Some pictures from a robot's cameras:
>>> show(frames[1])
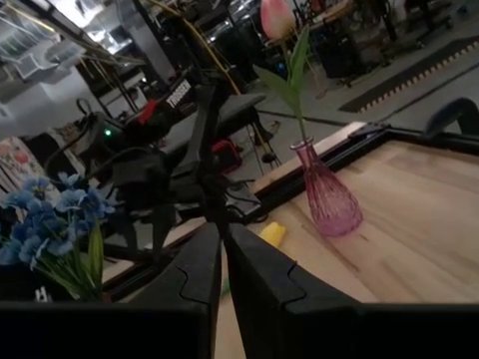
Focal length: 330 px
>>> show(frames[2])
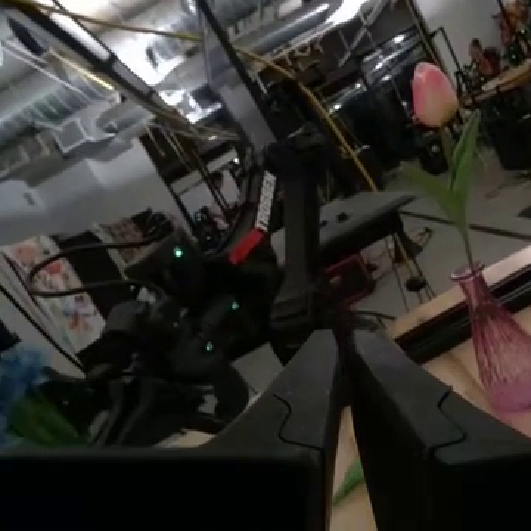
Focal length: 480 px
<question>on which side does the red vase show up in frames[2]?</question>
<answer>right</answer>
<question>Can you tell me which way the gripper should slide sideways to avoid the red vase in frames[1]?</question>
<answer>left</answer>
